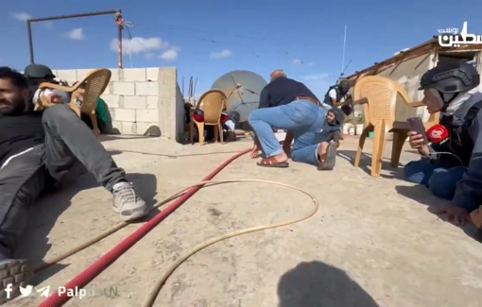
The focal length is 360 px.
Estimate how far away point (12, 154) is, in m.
1.617
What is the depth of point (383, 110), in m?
2.624
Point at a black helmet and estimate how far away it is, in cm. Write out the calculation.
Pixel: (451, 77)
Edge pixels: (420, 81), (479, 76)
Apparent span = sqrt((479 - 420)^2 + (81 - 76)^2) = 59 px
Actual span ≈ 30.9 cm
Depth = focal length * actual span / apparent span = 360 * 30.9 / 59 = 188.5 cm
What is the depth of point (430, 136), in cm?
197.5
